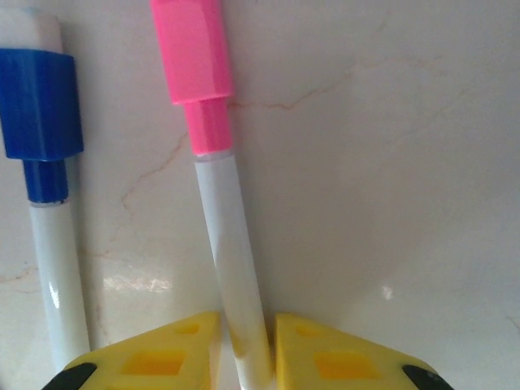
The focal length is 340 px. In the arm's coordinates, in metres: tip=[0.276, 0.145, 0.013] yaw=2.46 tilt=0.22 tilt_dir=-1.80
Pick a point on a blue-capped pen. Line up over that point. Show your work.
Blue-capped pen: pixel (34, 103)
Spot straight below the gripper: (247, 328)
Error right in the image ≈ -0.044 m
Error up in the image ≈ 0.059 m
Image right, in the arm's axes = (cos(yaw), sin(yaw)) = (cos(2.46), sin(2.46)) = (-0.777, 0.630)
Image up, in the arm's axes = (-sin(yaw), cos(yaw)) = (-0.630, -0.777)
Move = error right × image right + error up × image up = -0.044 × (-0.777, 0.630) + 0.059 × (-0.630, -0.777) = (-0.003, -0.074) m
New position = tip + move = (0.276, 0.145) + (-0.003, -0.074) = (0.273, 0.071) m
Length of the move = √((-0.003)² + (-0.074)²) = 0.074 m
Lined up already (within 0.02 m)? 0.074 ≥ 0.02, so no
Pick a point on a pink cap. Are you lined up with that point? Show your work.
Pink cap: pixel (191, 49)
Spot straight below the gripper: (247, 328)
Error right in the image ≈ -0.011 m
Error up in the image ≈ 0.069 m
Image right, in the arm's axes = (cos(yaw), sin(yaw)) = (cos(2.46), sin(2.46)) = (-0.777, 0.630)
Image up, in the arm's axes = (-sin(yaw), cos(yaw)) = (-0.630, -0.777)
Move = error right × image right + error up × image up = -0.011 × (-0.777, 0.630) + 0.069 × (-0.630, -0.777) = (-0.035, -0.061) m
New position = tip + move = (0.276, 0.145) + (-0.035, -0.061) = (0.241, 0.084) m
Length of the move = √((-0.035)² + (-0.061)²) = 0.070 m
Lined up (within 0.02 m)? 0.070 ≥ 0.02, so no
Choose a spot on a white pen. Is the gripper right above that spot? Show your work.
White pen: pixel (231, 260)
Spot straight below the gripper: (247, 328)
Error right in the image ≈ -0.003 m
Error up in the image ≈ 0.022 m
Image right, in the arm's axes = (cos(yaw), sin(yaw)) = (cos(2.46), sin(2.46)) = (-0.777, 0.630)
Image up, in the arm's axes = (-sin(yaw), cos(yaw)) = (-0.630, -0.777)
Move = error right × image right + error up × image up = -0.003 × (-0.777, 0.630) + 0.022 × (-0.630, -0.777) = (-0.012, -0.019) m
New position = tip + move = (0.276, 0.145) + (-0.012, -0.019) = (0.264, 0.126) m
Length of the move = √((-0.012)² + (-0.019)²) = 0.022 m
Lined up (within 0.02 m)? 0.022 ≥ 0.02, so no
